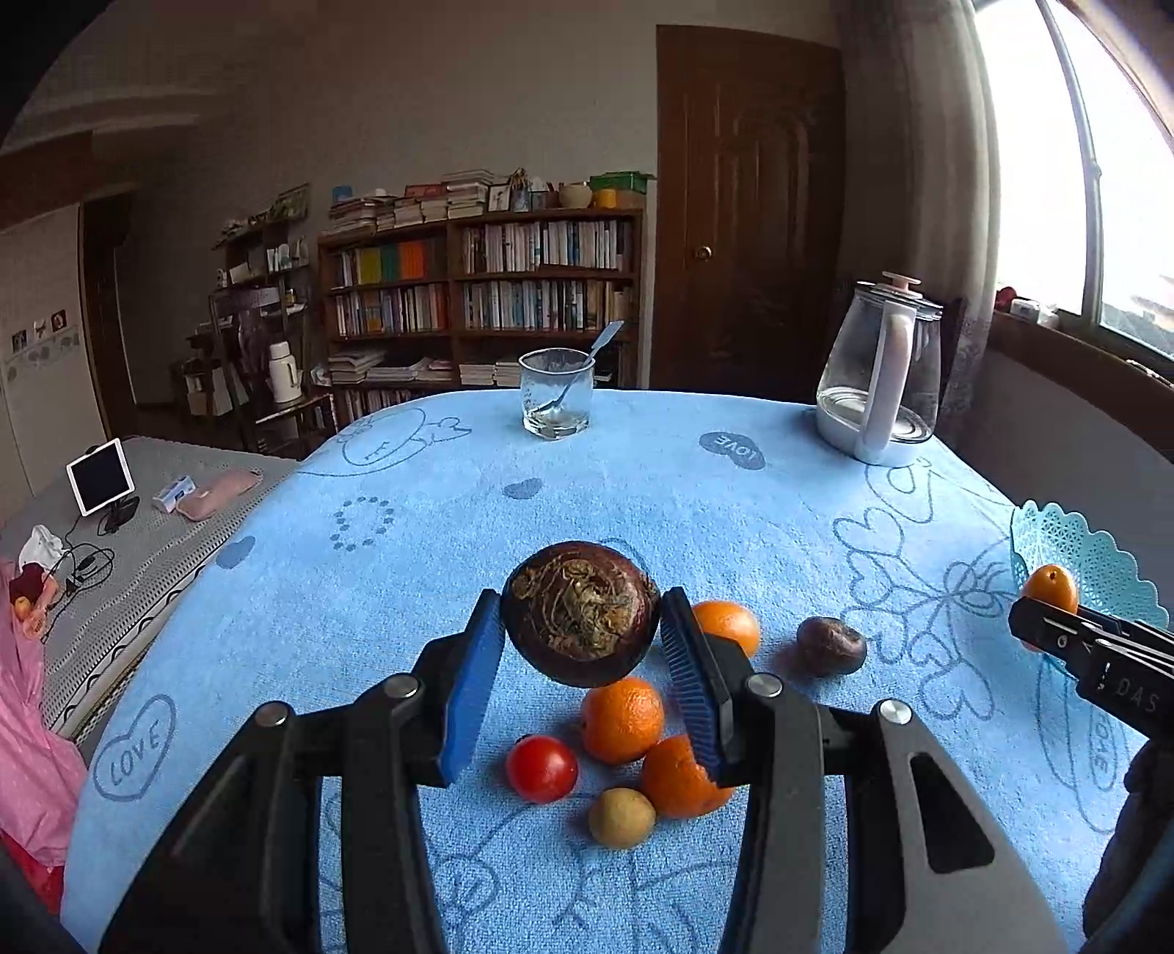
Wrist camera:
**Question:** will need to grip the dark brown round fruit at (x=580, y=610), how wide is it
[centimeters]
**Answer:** 4 centimeters

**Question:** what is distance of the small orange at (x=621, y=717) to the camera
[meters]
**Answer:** 0.16 meters

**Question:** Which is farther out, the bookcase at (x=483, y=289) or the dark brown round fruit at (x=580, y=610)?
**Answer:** The bookcase

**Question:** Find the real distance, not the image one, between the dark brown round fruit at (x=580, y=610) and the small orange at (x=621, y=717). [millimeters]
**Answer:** 83 millimeters

